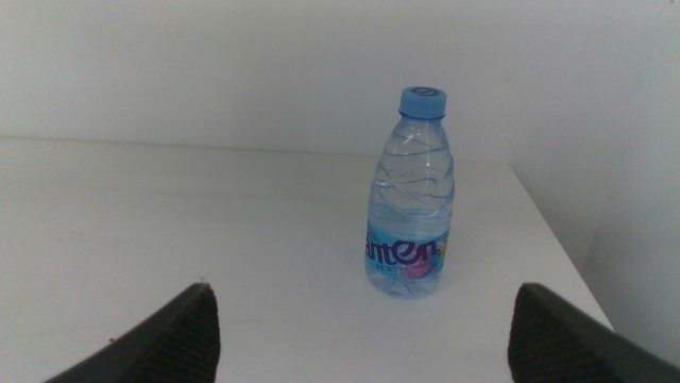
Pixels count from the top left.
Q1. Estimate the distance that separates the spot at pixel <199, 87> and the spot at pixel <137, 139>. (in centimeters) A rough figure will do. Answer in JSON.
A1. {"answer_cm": 12}

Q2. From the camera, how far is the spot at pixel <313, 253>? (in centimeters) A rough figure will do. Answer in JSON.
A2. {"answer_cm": 45}

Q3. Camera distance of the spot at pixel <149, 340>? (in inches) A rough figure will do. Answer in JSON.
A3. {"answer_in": 3}

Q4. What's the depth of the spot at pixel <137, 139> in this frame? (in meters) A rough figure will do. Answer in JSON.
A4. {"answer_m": 0.65}

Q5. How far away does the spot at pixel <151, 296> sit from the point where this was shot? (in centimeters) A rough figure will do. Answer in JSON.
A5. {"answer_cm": 39}

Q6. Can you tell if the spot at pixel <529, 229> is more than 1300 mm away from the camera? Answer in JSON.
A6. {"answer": false}

